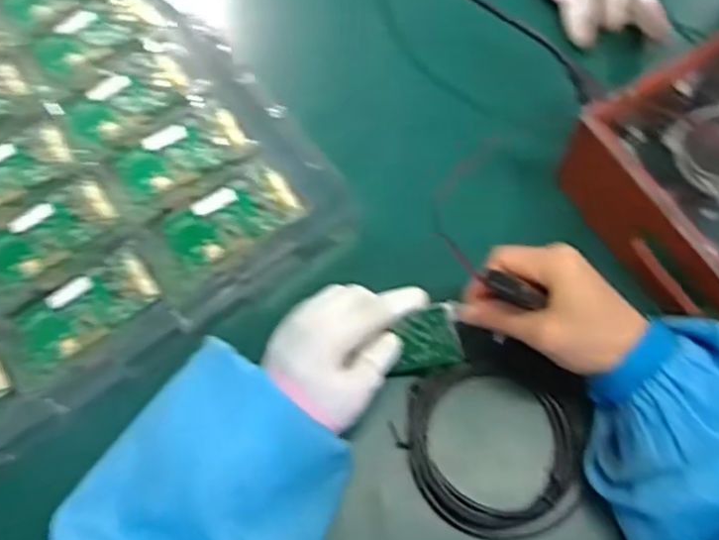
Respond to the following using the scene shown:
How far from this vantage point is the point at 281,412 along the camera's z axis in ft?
1.31

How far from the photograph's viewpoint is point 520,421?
0.48 metres

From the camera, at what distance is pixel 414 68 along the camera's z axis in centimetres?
62.9

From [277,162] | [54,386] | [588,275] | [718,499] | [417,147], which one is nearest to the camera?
[718,499]

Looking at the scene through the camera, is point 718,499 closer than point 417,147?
Yes

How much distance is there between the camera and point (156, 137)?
21.29 inches

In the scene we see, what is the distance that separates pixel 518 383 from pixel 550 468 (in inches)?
2.32

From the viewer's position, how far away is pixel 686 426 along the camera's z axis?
390 millimetres

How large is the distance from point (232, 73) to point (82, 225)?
0.17m

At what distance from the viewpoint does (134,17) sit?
57.7 cm

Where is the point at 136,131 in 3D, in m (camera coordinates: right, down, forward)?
(-0.174, -0.108, 0.541)

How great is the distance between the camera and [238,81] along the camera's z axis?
55.5 centimetres

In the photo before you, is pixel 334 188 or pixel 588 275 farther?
pixel 334 188

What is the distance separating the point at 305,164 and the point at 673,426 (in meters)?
0.30

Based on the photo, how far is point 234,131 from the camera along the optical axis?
53.7cm

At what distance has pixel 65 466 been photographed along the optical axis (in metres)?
0.48

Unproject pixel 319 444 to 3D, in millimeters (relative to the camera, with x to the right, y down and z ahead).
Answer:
(-24, 102, 409)

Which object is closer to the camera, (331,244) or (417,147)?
(331,244)

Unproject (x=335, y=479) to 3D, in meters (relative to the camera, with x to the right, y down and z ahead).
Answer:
(-0.015, 0.127, 0.425)

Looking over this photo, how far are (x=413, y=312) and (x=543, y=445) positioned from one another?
0.421 ft

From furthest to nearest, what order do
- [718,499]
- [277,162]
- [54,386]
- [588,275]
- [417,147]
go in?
[417,147] → [277,162] → [54,386] → [588,275] → [718,499]

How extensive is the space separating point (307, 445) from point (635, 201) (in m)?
0.27

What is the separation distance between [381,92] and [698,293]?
33.5cm
